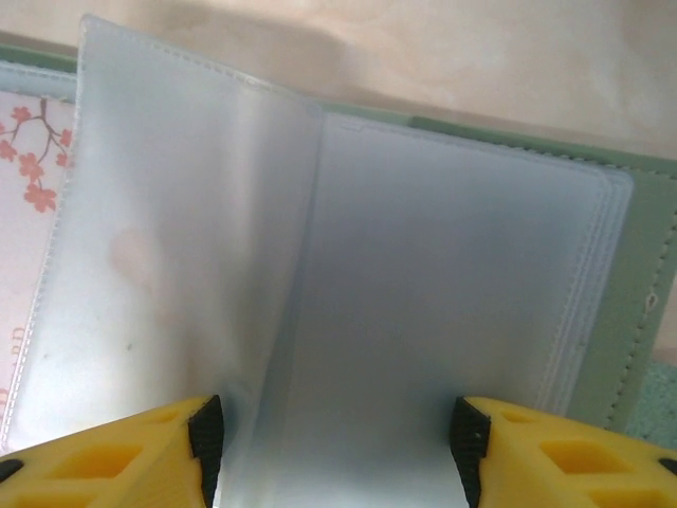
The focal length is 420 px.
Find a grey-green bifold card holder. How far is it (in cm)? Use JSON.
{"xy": [361, 270], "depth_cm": 8.6}
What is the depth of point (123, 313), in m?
0.090
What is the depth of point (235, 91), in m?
0.083
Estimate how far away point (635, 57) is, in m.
0.082
